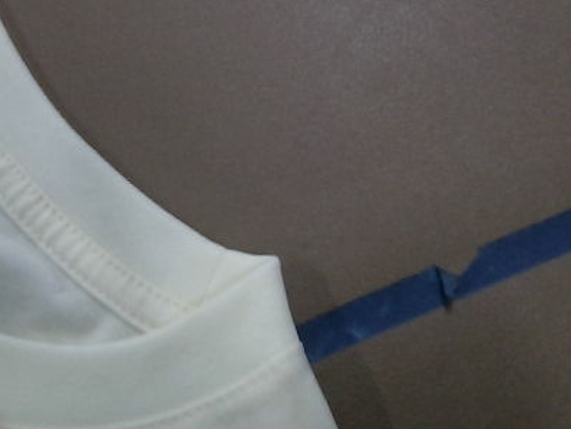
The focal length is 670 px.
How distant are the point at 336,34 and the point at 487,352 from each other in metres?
0.097

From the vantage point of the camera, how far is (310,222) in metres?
0.179

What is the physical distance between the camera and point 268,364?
169 millimetres

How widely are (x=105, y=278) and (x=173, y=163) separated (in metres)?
0.036

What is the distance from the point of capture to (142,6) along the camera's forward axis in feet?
0.661

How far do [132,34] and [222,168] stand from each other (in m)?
0.052

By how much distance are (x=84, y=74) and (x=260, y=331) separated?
0.093 meters

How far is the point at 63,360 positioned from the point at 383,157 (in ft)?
0.326

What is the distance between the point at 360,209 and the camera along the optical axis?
0.179 m

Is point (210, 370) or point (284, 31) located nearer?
point (210, 370)

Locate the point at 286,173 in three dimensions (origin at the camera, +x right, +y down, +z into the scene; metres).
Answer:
(0.000, -0.011, 0.183)

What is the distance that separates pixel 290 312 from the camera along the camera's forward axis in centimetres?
17.3

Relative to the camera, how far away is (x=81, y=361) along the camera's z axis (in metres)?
0.175

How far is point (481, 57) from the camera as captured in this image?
7.34 inches

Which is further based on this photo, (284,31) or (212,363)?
(284,31)

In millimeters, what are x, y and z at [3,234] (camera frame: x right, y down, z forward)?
(-78, 5, 186)

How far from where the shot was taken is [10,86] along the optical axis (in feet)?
0.645

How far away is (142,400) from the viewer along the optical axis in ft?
0.561

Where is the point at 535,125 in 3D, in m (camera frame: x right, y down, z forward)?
(0.068, -0.024, 0.180)

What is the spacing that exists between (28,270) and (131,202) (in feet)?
0.108
